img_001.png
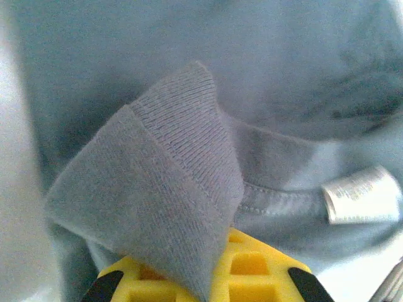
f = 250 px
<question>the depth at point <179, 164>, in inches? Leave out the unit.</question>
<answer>2.6</answer>
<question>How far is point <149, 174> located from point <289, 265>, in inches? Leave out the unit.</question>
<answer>1.7</answer>
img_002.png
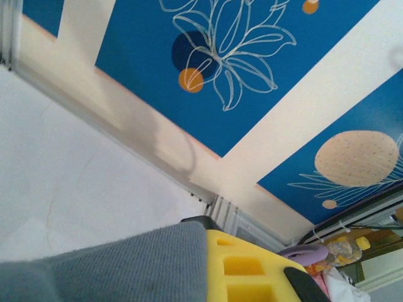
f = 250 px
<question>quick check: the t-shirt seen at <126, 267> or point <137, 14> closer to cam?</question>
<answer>t-shirt seen at <126, 267></answer>
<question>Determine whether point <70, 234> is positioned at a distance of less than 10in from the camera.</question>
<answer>No.</answer>
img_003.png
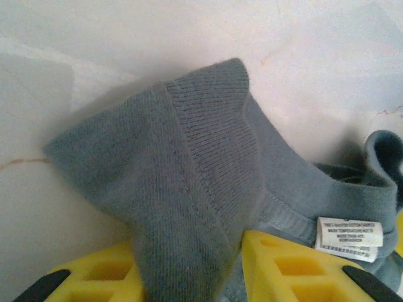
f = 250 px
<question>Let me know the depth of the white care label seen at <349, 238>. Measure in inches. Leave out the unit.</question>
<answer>4.2</answer>
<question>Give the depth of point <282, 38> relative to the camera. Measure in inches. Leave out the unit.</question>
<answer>4.6</answer>
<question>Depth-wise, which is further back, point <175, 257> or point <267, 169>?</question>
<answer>point <267, 169></answer>
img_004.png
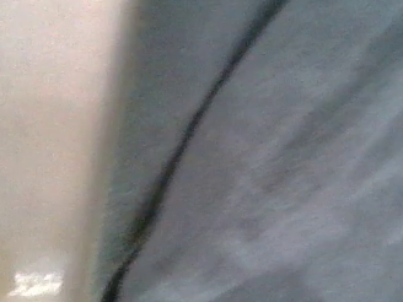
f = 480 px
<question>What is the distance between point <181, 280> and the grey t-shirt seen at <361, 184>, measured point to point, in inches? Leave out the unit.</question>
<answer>2.2</answer>
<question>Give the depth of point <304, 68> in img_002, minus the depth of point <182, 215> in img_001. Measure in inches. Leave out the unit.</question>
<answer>17.2</answer>
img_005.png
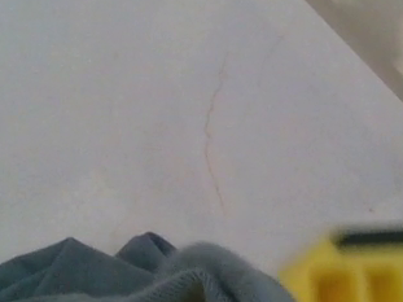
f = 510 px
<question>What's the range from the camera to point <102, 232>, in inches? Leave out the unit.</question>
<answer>15.9</answer>
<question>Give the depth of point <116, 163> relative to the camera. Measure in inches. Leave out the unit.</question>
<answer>17.2</answer>
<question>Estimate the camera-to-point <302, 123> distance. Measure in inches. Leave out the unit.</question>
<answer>21.5</answer>
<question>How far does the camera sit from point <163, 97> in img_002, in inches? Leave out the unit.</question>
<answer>24.8</answer>
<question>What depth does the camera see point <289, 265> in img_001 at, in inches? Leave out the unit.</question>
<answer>2.6</answer>
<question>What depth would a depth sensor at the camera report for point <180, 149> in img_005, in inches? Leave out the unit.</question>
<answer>18.5</answer>
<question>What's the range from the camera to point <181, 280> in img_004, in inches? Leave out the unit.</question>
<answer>4.2</answer>
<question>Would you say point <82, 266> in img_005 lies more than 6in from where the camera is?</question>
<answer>Yes.</answer>
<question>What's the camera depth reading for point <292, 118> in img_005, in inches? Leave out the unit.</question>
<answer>21.5</answer>
